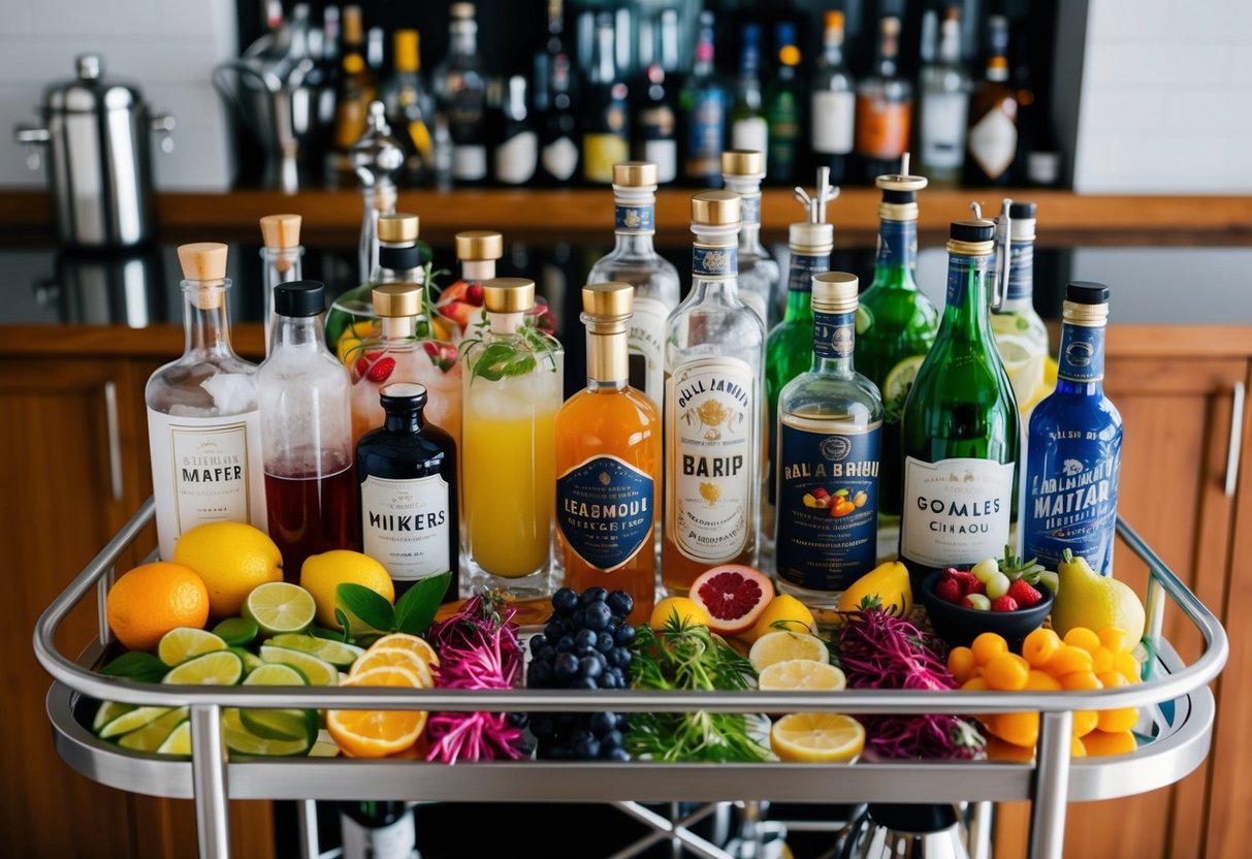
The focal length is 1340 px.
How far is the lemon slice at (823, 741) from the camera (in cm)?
85.8
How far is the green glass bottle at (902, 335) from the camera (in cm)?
113.4
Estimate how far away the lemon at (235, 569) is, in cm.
99.4
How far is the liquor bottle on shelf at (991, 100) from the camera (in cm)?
251.0
